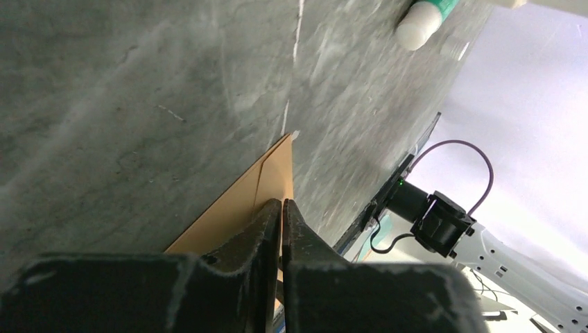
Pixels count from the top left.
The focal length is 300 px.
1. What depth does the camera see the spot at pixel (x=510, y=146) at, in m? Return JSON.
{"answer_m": 0.665}
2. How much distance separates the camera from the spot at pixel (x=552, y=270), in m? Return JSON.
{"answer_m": 0.741}
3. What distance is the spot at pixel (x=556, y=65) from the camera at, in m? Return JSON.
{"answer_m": 0.554}
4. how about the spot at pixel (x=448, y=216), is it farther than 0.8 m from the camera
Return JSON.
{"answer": false}
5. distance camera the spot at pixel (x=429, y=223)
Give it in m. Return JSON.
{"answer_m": 0.507}
